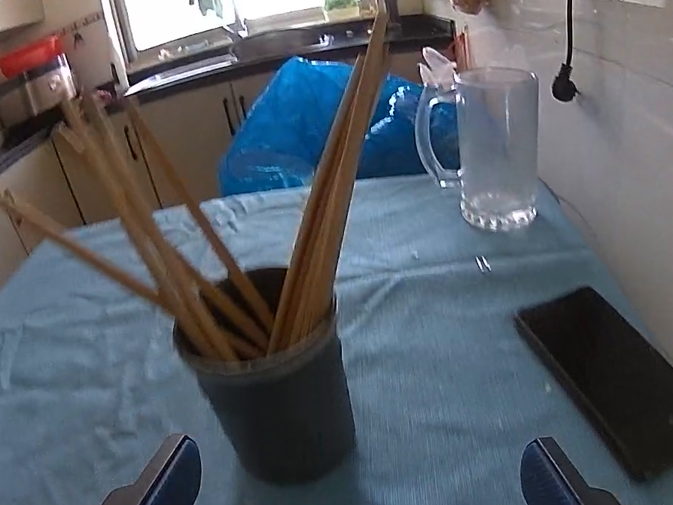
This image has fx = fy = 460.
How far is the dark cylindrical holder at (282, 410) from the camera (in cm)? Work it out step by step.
Real size ~ 6.8 cm
Edge pixels: (213, 408), (346, 385)
Apparent size = sqrt((346 - 213)**2 + (408 - 385)**2) = 135 px
Depth = focal length * real size / apparent size = 460 * 6.8 / 135 = 23.2 cm
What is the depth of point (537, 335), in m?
0.312
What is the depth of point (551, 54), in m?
0.611
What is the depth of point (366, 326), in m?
0.351
